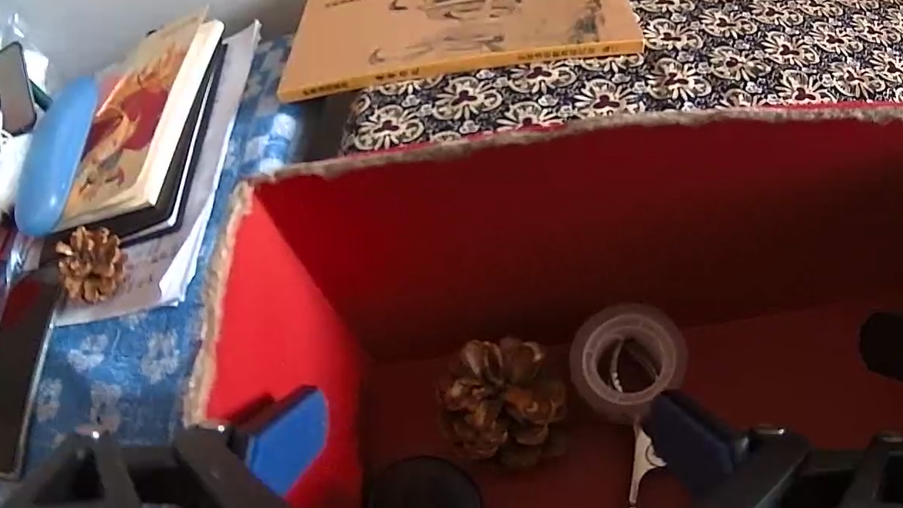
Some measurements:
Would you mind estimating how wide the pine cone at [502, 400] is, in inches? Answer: 1.8 in
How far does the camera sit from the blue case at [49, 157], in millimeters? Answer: 326 mm
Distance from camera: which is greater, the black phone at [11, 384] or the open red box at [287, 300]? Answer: the black phone
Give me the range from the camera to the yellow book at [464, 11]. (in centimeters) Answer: 37.9 cm
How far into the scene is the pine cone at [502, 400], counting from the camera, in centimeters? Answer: 19.3 cm
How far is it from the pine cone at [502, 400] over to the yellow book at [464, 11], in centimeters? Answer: 29.1 cm
